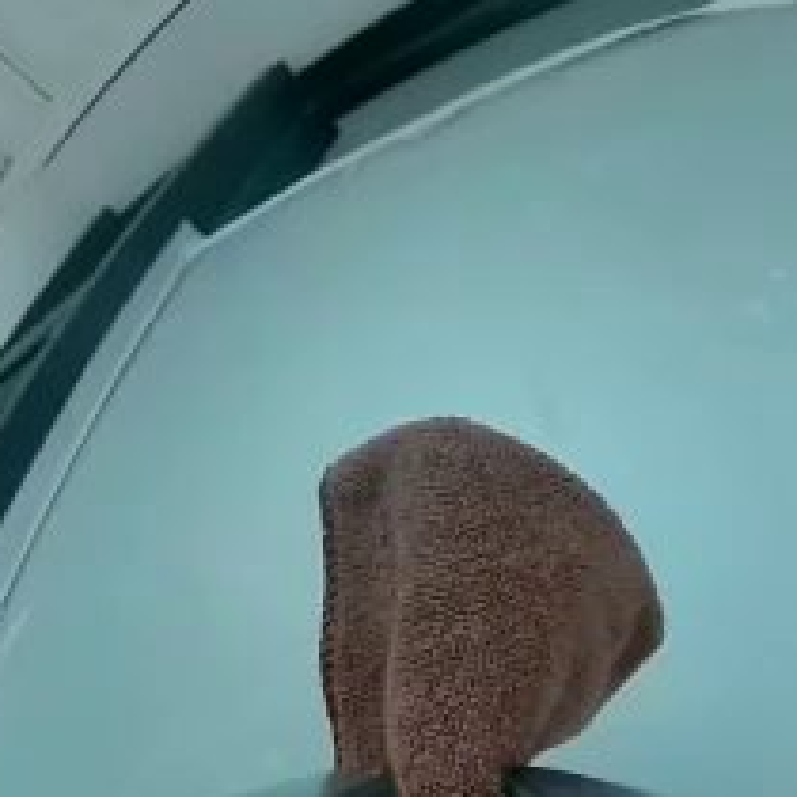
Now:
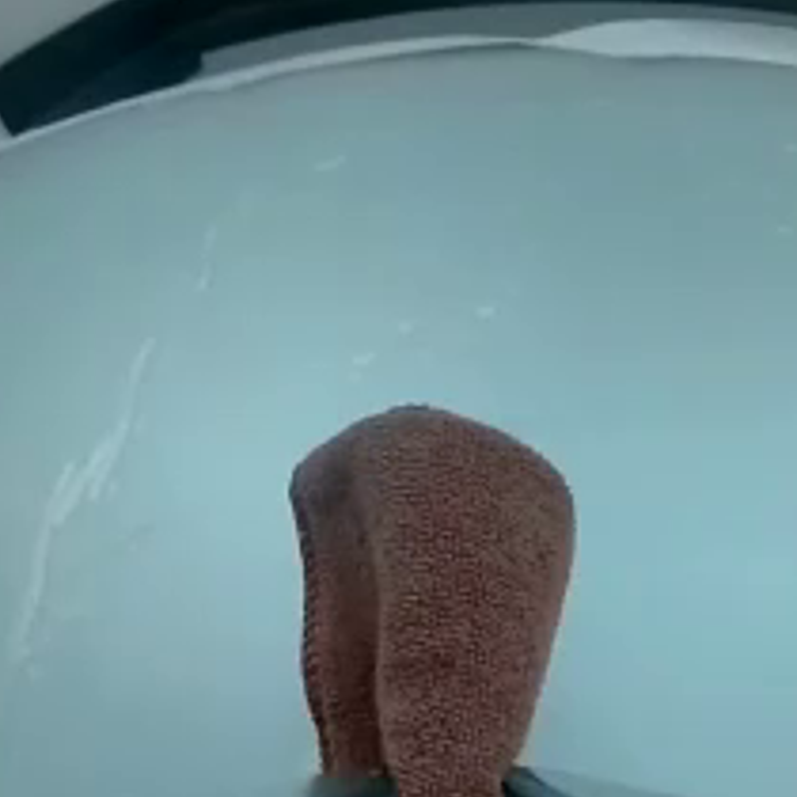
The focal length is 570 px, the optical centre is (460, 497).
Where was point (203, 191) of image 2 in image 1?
[480, 216]
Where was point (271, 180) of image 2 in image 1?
[546, 190]
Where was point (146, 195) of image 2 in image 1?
[417, 235]
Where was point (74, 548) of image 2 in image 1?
hidden
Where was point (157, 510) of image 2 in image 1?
[635, 461]
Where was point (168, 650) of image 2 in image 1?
[713, 560]
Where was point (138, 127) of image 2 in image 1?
[350, 188]
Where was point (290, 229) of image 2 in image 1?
[603, 223]
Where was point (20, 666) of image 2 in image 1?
hidden
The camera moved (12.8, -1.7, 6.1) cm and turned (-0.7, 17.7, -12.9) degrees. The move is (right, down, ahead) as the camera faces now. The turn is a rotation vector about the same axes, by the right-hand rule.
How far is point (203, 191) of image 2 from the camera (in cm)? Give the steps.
In image 1: (480, 216)
Lens distortion: too large to triangulate
Depth by eye ≈ 38.9 cm
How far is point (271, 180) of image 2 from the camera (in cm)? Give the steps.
In image 1: (546, 190)
Lens distortion: too large to triangulate
Depth by eye ≈ 37.4 cm
